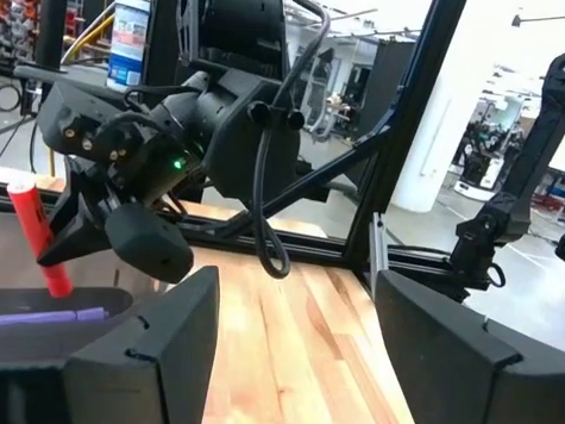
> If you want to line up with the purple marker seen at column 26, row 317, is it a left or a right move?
left
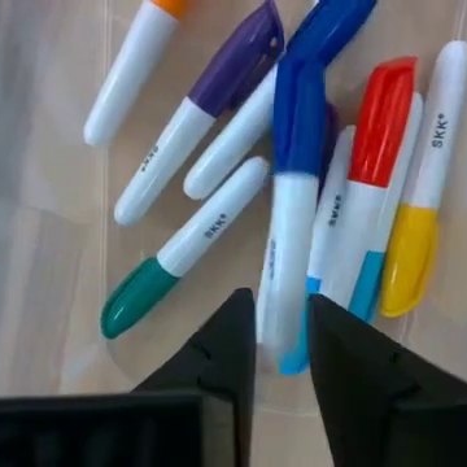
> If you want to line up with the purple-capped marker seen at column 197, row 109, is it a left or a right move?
left
